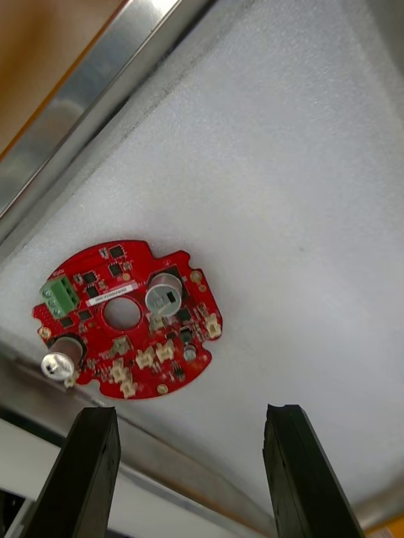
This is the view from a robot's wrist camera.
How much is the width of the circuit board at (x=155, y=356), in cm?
7.3 cm.

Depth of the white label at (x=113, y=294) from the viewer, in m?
0.162 m.

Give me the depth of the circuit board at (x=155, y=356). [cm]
17.2 cm.

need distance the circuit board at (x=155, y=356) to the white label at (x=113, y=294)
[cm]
4.0 cm.

